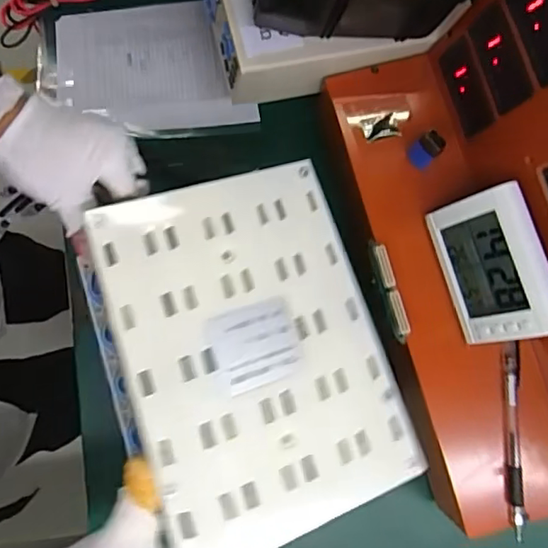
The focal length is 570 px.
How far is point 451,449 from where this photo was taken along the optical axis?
50.2cm

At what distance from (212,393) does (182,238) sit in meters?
0.103

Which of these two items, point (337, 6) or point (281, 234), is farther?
point (337, 6)

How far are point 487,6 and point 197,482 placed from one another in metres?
0.406

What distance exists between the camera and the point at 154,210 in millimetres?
384

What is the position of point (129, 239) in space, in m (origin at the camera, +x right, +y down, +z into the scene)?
(-0.098, -0.025, 0.377)

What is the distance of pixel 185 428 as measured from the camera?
1.212 feet

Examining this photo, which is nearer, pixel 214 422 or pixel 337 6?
pixel 214 422

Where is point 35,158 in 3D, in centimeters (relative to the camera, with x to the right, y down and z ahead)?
(-16.0, -7.8, 36.4)

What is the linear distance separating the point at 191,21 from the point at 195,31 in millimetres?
15

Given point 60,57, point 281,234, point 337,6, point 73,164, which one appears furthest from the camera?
point 60,57

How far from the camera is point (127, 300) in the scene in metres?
0.371

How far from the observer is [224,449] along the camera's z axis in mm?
376

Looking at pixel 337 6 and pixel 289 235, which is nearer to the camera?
pixel 289 235

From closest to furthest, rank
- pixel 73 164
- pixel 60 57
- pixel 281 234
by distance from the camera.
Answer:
pixel 73 164 → pixel 281 234 → pixel 60 57

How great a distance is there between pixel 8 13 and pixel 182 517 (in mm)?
528

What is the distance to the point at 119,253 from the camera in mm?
374

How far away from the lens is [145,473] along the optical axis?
35.8 centimetres

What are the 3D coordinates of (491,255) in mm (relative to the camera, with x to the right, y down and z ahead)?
(167, -18, 451)

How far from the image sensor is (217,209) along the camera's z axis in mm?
403

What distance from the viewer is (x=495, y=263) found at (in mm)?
450

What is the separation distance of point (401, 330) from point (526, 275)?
4.09 inches

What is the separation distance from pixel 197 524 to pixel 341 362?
138 mm
